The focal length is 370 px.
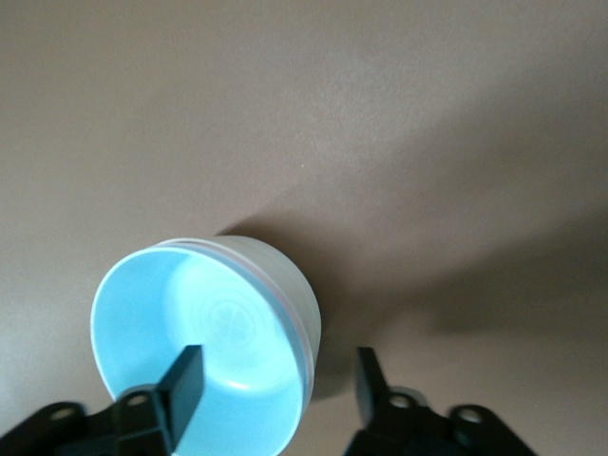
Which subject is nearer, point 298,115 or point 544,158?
point 544,158

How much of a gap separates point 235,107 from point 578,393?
0.226 meters

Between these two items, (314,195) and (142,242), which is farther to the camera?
(142,242)

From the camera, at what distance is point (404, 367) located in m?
0.204

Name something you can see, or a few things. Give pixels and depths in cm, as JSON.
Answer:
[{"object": "white bowl", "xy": [285, 271], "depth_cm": 18.8}, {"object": "blue bowl", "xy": [209, 313], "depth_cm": 21.0}]

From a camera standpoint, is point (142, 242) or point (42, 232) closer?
point (142, 242)

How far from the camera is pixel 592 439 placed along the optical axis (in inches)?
6.99

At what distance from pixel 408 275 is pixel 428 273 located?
0.41 inches

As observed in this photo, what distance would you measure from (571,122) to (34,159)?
33.5 centimetres

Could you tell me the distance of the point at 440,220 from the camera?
0.585ft

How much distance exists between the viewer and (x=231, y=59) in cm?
19.7

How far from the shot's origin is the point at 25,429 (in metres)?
0.099

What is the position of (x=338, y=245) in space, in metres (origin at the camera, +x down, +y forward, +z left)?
(0.009, 0.201, -0.018)

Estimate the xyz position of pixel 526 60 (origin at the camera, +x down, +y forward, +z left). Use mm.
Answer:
(-70, 150, -91)

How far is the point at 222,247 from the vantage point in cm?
16.7

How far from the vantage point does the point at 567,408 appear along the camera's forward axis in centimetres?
17.8

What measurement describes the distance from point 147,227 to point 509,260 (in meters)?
0.217

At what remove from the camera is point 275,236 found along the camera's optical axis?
0.213 meters
